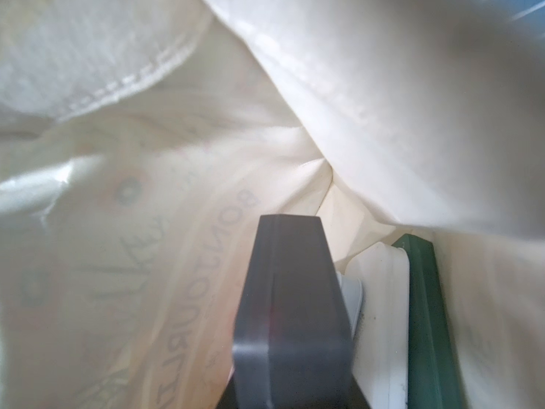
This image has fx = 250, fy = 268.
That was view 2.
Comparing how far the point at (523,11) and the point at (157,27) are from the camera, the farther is the point at (523,11).
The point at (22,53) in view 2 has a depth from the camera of 5.3 centimeters.
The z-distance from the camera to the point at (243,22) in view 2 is 5.1 centimeters.
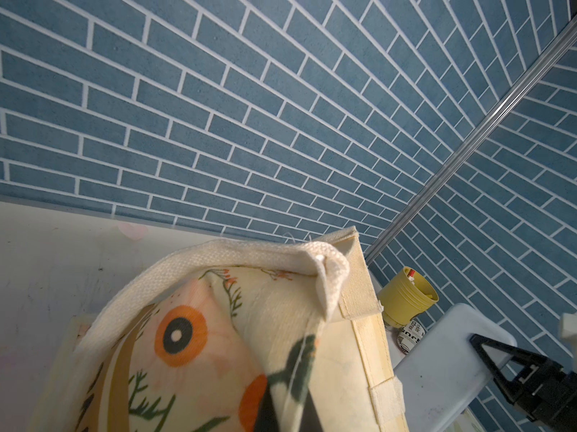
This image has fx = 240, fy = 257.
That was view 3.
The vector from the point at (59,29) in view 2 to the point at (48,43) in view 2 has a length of 0.4 centimeters.
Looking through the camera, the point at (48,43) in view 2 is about 5.4 centimeters away.
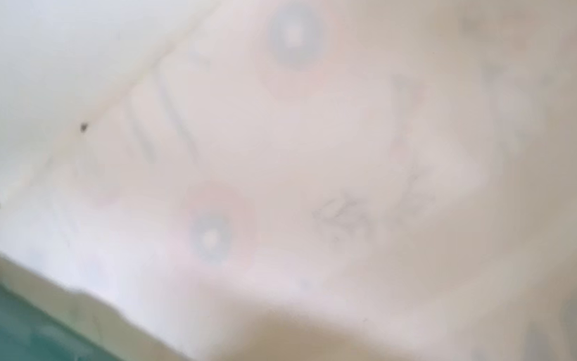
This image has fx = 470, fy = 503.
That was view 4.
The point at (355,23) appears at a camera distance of 12.1 centimeters.
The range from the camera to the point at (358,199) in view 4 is 11.9 centimeters.
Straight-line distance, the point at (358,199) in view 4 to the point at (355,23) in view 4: 3.9 centimeters.
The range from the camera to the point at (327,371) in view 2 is 5.2 centimeters.
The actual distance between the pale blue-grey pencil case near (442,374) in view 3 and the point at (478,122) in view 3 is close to 74.1 centimeters.
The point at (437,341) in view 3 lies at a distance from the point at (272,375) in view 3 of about 41.0 centimeters.
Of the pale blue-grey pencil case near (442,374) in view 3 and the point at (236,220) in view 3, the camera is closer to the pale blue-grey pencil case near (442,374) in view 3.
